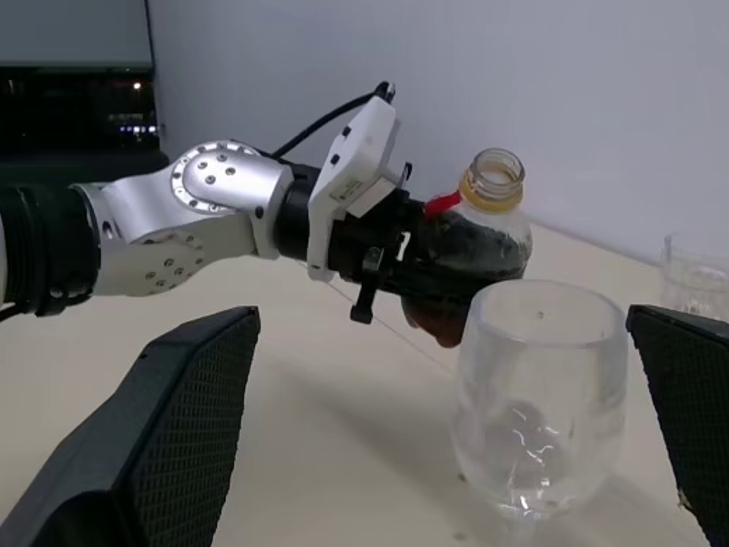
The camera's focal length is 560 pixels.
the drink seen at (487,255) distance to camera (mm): 289
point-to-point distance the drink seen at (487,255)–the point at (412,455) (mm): 171
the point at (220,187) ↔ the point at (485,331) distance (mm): 177
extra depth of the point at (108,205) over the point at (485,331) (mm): 102
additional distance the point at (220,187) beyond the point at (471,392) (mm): 100
